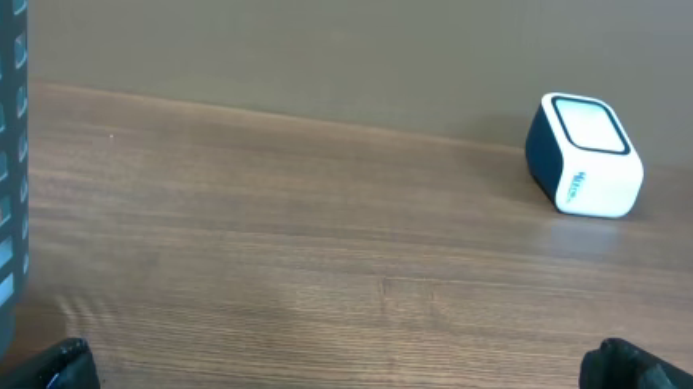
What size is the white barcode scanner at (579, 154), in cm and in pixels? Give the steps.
True span ~ 11.6 cm
Endpoints: (527, 148), (640, 162)
Apparent span = sqrt((640 - 527)**2 + (162 - 148)**2) = 114 px
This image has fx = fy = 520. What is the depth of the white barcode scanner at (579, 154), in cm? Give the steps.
Depth = focal length * true span / apparent span = 520 * 11.6 / 114 = 52.9 cm
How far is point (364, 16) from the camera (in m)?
0.575
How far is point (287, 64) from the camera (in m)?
0.599
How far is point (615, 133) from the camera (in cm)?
54.4
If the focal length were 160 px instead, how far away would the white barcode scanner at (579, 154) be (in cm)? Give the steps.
Depth = focal length * true span / apparent span = 160 * 11.6 / 114 = 16.3 cm
